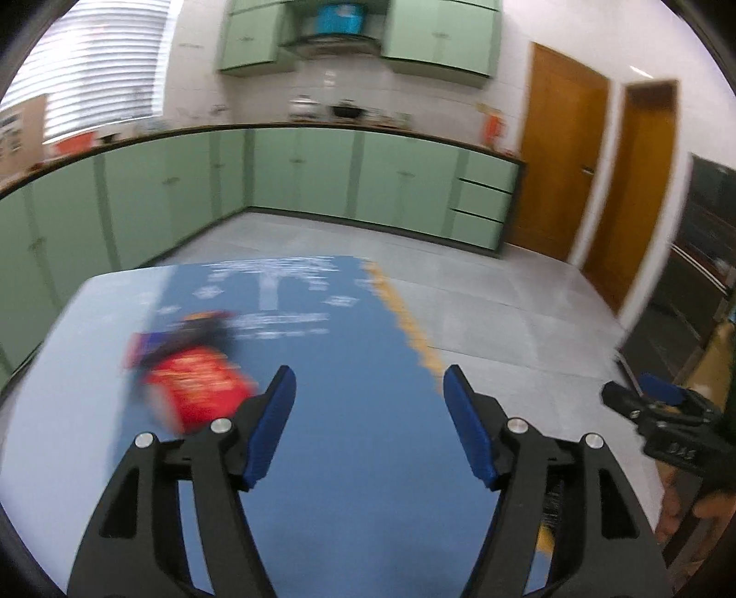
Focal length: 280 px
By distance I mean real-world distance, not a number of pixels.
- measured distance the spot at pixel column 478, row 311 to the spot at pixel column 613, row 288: 1.53 m.
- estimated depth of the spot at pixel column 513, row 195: 1.68 m.
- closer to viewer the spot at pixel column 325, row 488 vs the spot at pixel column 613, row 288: The spot at pixel column 325, row 488.
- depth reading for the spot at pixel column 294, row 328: 0.31 m.
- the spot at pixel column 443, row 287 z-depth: 1.48 m.
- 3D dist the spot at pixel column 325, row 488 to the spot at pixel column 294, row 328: 0.18 m.
